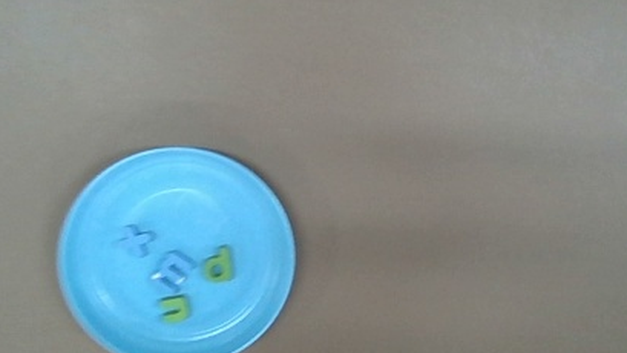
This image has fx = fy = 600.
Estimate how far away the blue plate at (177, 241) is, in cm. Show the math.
Real size ≈ 20.2 cm
Edges: (59, 257), (295, 257)
Size in the image = 295 − 59 = 236 px
Distance = focal length × real size / size in the image = 600 × 20.2 / 236 = 51.4 cm
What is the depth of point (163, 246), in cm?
53.4
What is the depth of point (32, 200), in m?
0.52
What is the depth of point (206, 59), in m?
0.52
